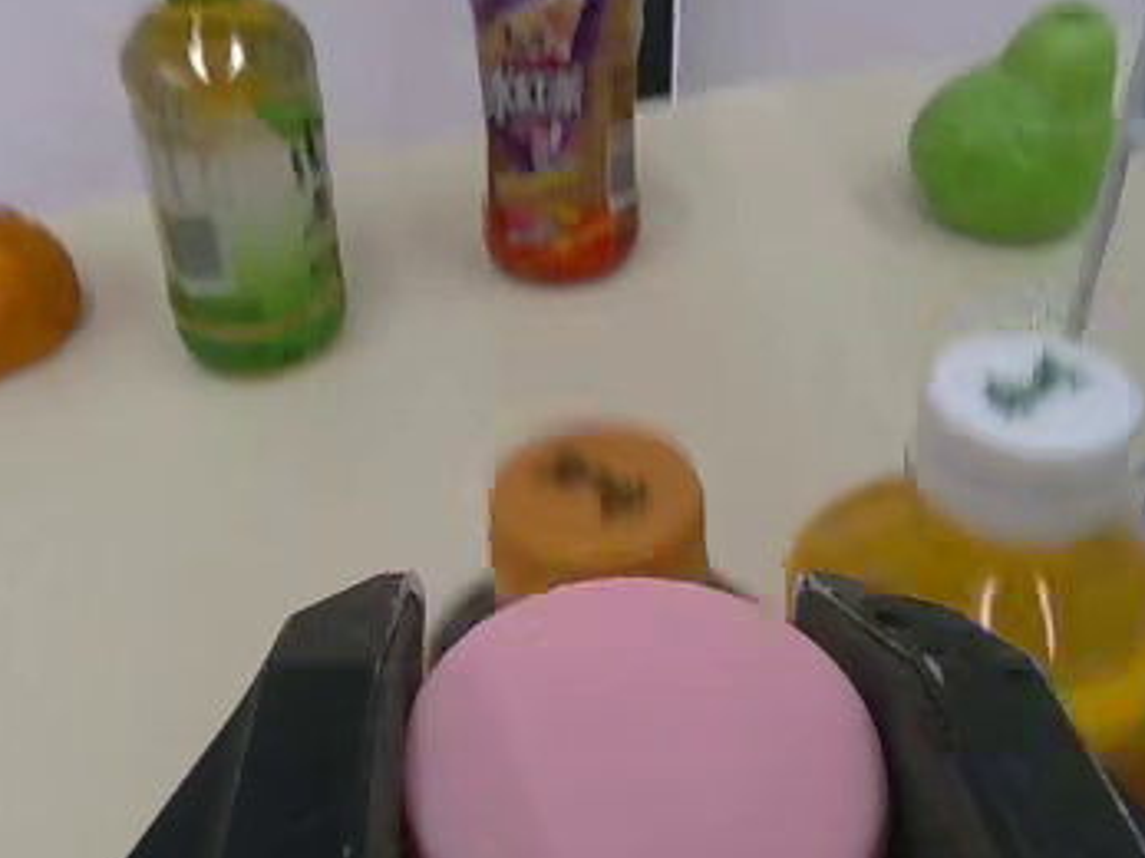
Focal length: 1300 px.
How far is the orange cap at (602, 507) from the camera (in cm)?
17.3
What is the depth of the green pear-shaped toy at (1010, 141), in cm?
48.4
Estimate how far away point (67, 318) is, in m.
0.498
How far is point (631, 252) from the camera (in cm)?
52.5
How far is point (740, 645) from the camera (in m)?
0.085
